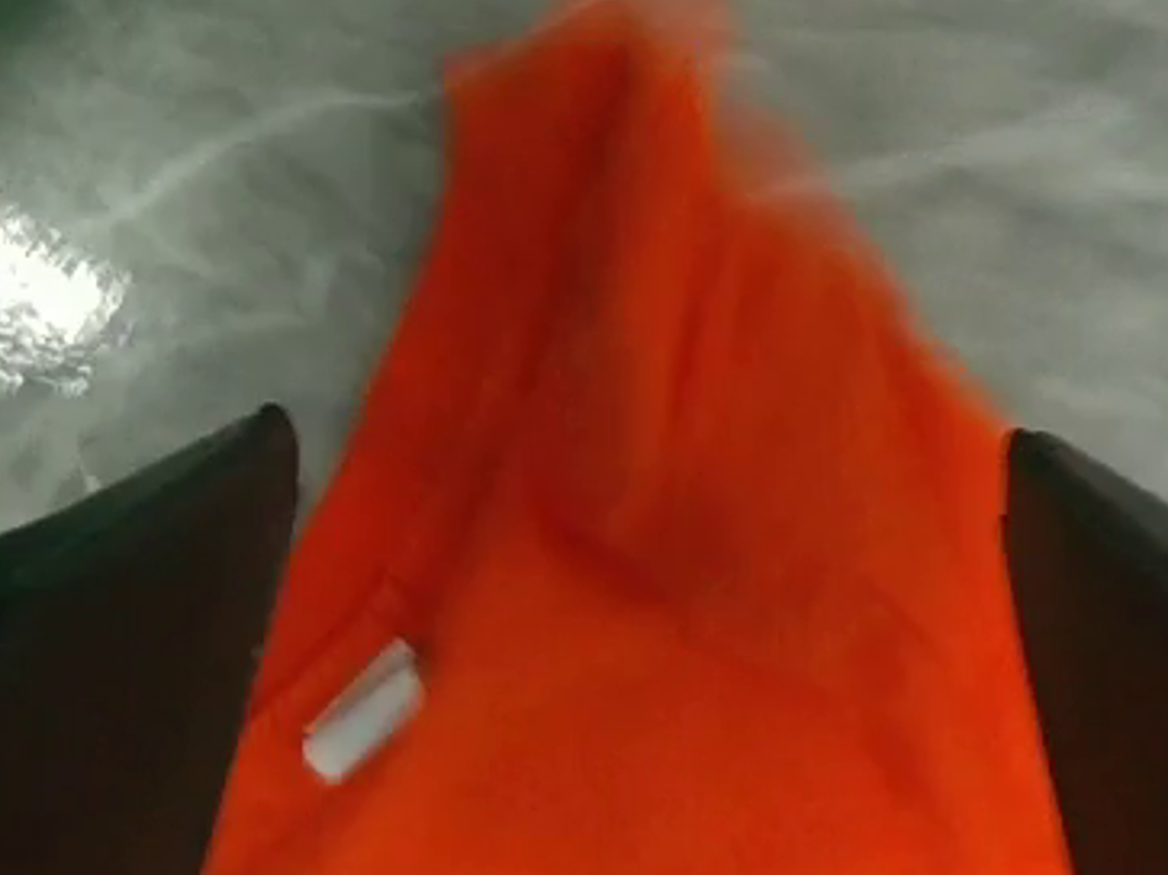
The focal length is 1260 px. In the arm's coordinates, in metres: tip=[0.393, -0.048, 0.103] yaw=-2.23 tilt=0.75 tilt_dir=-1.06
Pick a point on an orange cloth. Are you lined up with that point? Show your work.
Orange cloth: at (712, 802)
Going straight down, the gripper lands at: (507, 313)
Gap right in the image ~ 0.041 m
Gap up in the image ~ -0.107 m
Image right, in the arm's axes = (cos(yaw), sin(yaw)) = (cos(-2.23), sin(-2.23)) = (-0.612, -0.790)
Image up, in the arm's axes = (-sin(yaw), cos(yaw)) = (0.790, -0.612)
Move = gap right * image right + gap up * image up = 0.041 * (-0.612, -0.790) + (-0.107) * (0.790, -0.612) = (-0.110, 0.033) m
Goal = tip + move = (0.393, -0.048) + (-0.110, 0.033) = (0.283, -0.015) m
Length of the move = sqrt((-0.110)**2 + 0.033**2) = 0.115 m
Lined up (within 0.02 m)? 0.115 >= 0.02, so no
